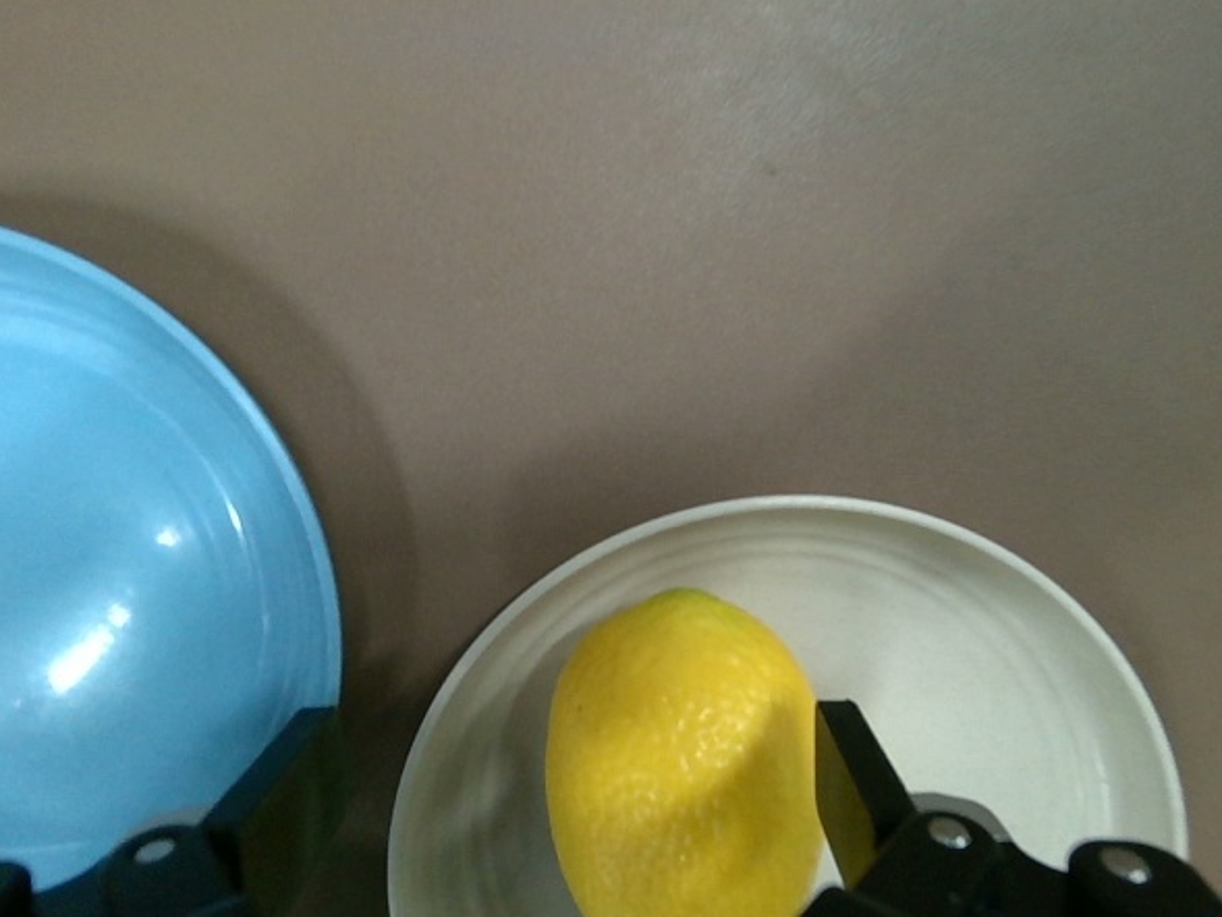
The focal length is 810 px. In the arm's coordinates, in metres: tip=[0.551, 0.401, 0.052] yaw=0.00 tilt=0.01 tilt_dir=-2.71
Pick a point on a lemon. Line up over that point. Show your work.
Lemon: pixel (681, 762)
Going straight down, the gripper lands at: (581, 714)
Offset right in the image ≈ 0.020 m
Offset up in the image ≈ -0.005 m
Image right, in the arm's axes = (cos(yaw), sin(yaw)) = (cos(0.00), sin(0.00)) = (1.000, 0.000)
Image up, in the arm's axes = (-sin(yaw), cos(yaw)) = (0.000, 1.000)
Move = offset right × image right + offset up × image up = 0.020 × (1.000, 0.000) + (-0.005) × (0.000, 1.000) = (0.020, -0.005) m
Target = tip + move = (0.551, 0.401) + (0.020, -0.005) = (0.571, 0.396) m
Distance to move = √(0.020² + (-0.005)²) = 0.021 m
Lined up already (within 0.02 m)? 0.021 ≥ 0.02, so no
